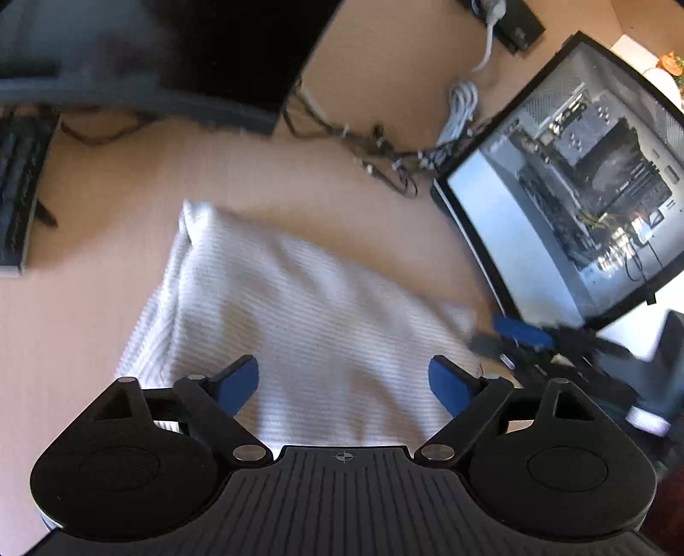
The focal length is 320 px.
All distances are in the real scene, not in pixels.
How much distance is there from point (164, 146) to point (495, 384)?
0.35m

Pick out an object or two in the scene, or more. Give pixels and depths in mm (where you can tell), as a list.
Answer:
- open computer case (577, 184): 331 mm
- black-and-white striped garment (299, 316)

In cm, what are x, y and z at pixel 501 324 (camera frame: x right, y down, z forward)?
(13.9, 4.0, 25.6)

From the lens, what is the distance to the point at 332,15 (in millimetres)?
159

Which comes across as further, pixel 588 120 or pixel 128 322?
pixel 588 120

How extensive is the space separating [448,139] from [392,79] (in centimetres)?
16.2

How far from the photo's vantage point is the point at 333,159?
425 mm

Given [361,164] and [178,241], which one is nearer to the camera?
[178,241]

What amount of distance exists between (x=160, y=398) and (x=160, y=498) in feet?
0.14

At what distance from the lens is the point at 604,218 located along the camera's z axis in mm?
298

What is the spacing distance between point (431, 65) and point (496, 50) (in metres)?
0.12

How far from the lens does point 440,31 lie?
1.125 feet

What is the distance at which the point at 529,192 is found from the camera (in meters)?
0.40

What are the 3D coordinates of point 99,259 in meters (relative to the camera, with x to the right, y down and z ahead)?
(-0.183, -0.015, 0.186)

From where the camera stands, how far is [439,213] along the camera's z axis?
51.7 centimetres

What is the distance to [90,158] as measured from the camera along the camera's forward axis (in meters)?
0.22

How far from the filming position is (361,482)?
0.05 metres
